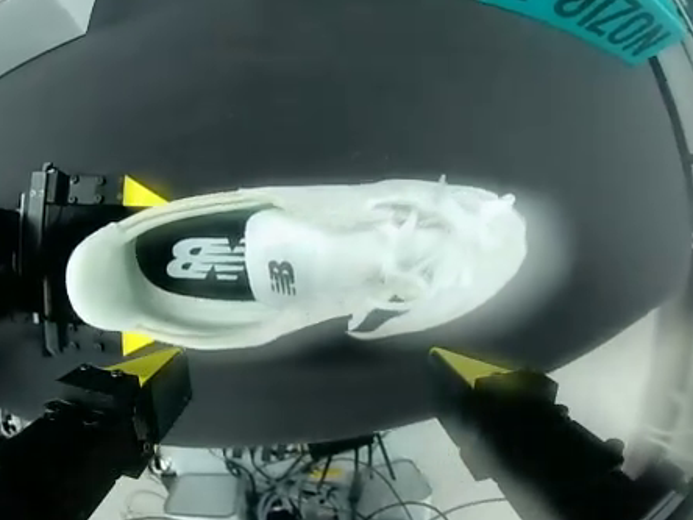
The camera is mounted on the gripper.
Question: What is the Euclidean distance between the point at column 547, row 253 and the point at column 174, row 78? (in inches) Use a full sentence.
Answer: The 3D distance between the point at column 547, row 253 and the point at column 174, row 78 comes to 15.1 inches.

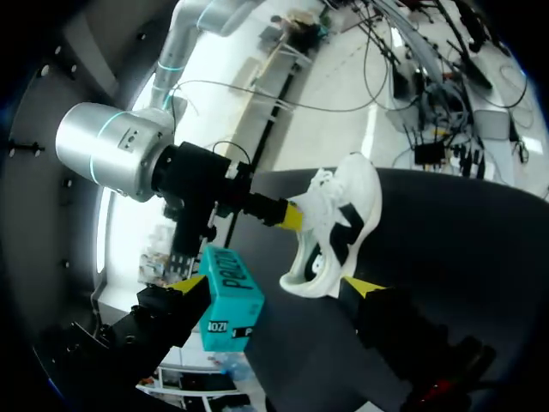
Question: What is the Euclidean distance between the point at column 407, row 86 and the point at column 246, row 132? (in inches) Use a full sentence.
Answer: The 3D distance between the point at column 407, row 86 and the point at column 246, row 132 comes to 115.4 inches.

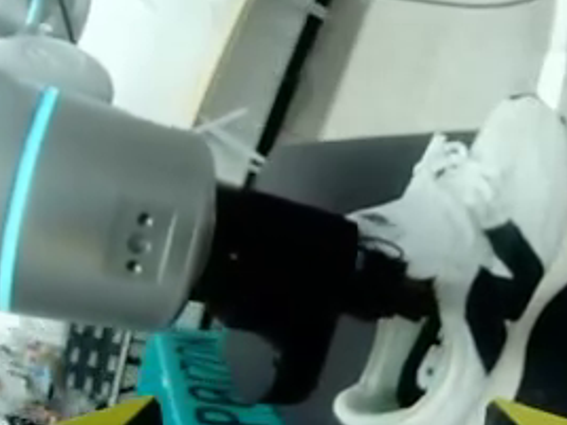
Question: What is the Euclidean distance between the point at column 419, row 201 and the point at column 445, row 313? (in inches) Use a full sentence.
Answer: The 3D distance between the point at column 419, row 201 and the point at column 445, row 313 comes to 2.9 inches.

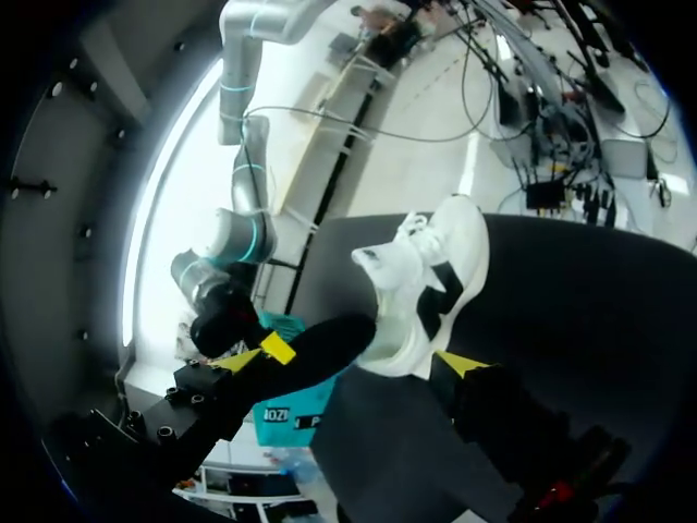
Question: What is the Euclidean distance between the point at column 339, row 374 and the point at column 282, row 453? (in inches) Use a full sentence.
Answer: The 3D distance between the point at column 339, row 374 and the point at column 282, row 453 comes to 76.8 inches.

